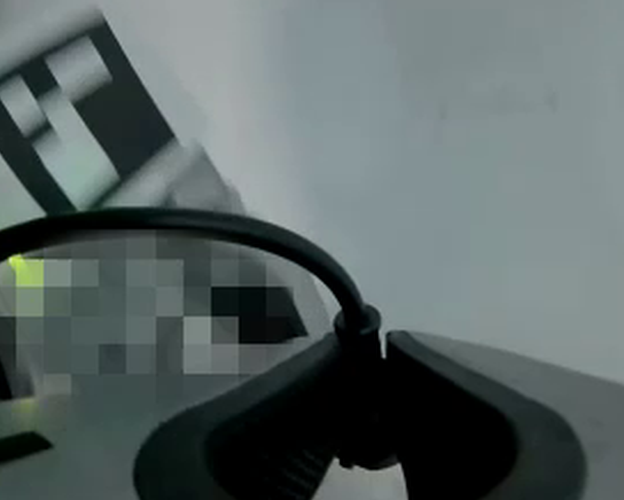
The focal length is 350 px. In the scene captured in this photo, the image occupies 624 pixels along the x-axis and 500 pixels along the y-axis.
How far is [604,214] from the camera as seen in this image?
194 millimetres

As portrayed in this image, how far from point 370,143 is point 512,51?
0.14 meters

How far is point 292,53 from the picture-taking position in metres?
0.30

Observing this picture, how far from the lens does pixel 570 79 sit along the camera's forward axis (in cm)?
17.4

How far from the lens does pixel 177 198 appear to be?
128 millimetres

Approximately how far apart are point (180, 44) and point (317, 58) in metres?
0.23

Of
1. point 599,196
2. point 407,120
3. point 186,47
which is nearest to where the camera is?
point 599,196

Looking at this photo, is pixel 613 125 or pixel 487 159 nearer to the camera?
pixel 613 125

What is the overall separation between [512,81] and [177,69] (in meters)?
0.41

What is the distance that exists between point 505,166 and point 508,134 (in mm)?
24

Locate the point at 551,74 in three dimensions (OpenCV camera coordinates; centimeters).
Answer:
(16.5, -11.4, 18.1)

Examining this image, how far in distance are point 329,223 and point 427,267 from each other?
105mm

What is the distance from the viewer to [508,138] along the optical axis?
0.22 meters

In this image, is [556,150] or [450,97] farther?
[450,97]

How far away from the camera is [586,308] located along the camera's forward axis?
224 mm

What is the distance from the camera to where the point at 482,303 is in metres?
0.28

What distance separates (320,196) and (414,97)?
0.13 metres

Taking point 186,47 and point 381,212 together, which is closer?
point 381,212

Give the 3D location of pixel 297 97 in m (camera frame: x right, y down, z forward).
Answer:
(-0.017, -0.146, 0.313)

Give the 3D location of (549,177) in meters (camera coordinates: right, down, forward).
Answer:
(0.169, -0.044, 0.209)

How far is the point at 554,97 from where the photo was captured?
0.610 feet

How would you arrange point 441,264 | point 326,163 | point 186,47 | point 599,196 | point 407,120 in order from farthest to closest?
point 186,47 > point 326,163 > point 441,264 > point 407,120 > point 599,196

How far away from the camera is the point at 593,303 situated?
220mm
